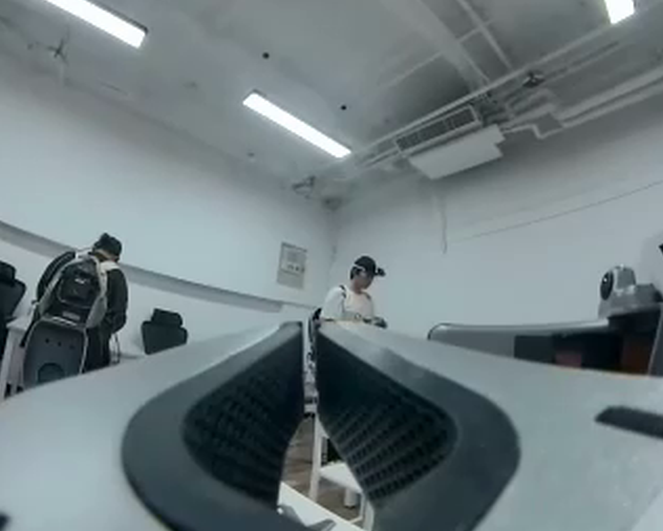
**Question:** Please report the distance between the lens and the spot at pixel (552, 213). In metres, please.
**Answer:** ~2.6 metres

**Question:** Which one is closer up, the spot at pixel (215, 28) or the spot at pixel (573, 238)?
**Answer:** the spot at pixel (215, 28)

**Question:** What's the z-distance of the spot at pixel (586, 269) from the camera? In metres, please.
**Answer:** ~2.4 metres

